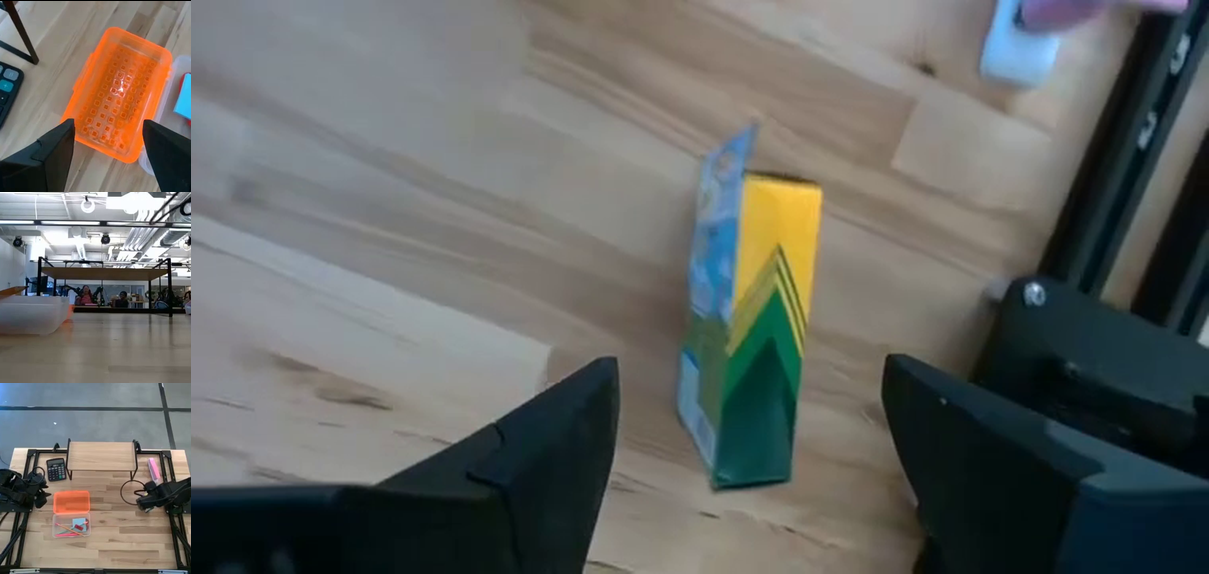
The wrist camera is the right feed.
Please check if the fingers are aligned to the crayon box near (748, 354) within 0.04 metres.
Yes.
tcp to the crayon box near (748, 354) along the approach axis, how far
Roughly 4.6 centimetres.
